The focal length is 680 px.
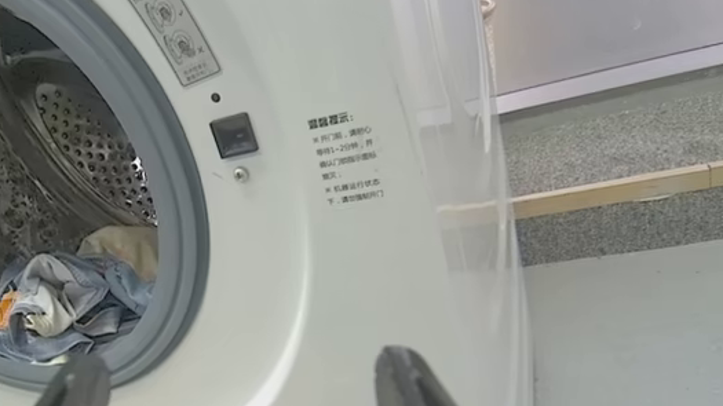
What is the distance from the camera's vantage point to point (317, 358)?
409 mm

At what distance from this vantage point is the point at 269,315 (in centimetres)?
42.1

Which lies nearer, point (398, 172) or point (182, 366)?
point (398, 172)

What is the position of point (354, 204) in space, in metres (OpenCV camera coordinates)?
(-0.005, 0.001, 0.357)

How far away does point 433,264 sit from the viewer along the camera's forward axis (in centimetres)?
36.5

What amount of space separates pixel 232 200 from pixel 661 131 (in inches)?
36.22

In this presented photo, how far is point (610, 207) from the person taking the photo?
1052 mm

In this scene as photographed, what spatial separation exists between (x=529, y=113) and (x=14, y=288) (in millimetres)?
1017

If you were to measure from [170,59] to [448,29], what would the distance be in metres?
0.185

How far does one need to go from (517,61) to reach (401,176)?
1042 millimetres

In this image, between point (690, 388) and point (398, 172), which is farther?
point (690, 388)

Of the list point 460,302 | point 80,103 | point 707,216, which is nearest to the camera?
point 460,302

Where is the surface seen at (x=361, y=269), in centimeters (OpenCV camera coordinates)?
(-0.1, 3.7, 37.5)

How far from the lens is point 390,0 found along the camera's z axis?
1.028 feet

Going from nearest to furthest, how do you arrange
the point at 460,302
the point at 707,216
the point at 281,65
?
1. the point at 281,65
2. the point at 460,302
3. the point at 707,216

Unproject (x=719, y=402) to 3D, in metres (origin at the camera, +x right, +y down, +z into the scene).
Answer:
(0.379, 0.216, 0.773)

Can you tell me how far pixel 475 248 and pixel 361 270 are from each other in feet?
0.372

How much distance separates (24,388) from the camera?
1.686ft

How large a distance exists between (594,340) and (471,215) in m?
0.523

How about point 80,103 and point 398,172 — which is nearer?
point 398,172

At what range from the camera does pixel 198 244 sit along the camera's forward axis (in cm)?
40.8

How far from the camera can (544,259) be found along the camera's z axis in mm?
1097

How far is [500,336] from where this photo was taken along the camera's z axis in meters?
0.550
